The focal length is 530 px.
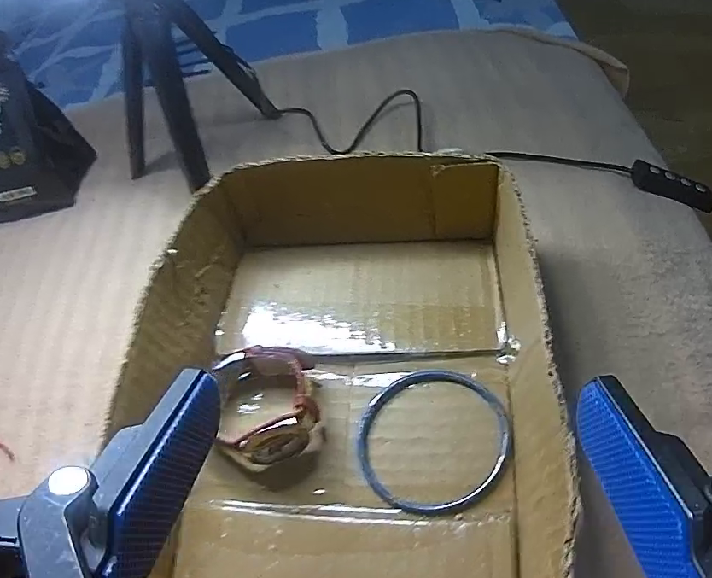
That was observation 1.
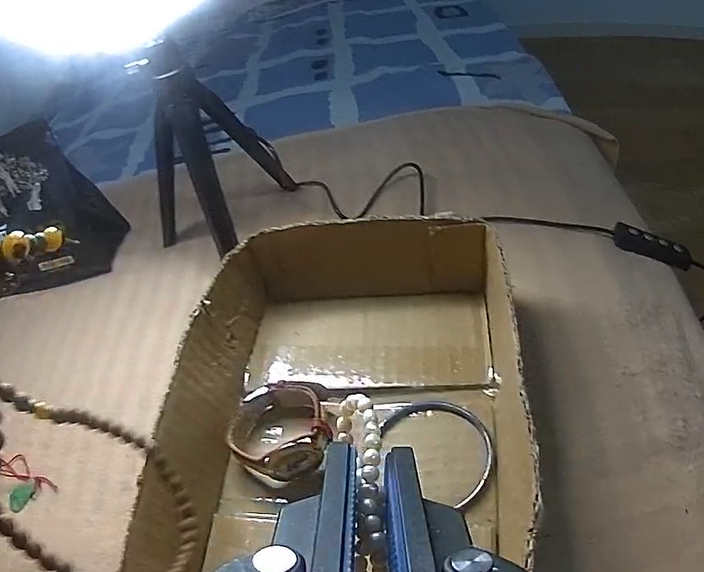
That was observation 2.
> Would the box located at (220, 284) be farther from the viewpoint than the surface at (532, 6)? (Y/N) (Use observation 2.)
N
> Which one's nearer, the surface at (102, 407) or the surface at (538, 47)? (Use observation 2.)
the surface at (102, 407)
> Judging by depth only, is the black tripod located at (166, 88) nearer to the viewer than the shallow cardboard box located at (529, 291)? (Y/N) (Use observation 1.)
N
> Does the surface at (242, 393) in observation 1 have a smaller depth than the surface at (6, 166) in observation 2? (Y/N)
Y
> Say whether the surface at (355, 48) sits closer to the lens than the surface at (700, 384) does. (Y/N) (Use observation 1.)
N
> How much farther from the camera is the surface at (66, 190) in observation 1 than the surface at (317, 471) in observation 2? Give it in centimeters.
10.7 cm
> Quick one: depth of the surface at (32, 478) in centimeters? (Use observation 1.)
about 25.6 cm
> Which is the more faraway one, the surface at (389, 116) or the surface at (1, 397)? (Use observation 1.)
the surface at (389, 116)
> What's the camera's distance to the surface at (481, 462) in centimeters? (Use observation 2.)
about 26.5 cm
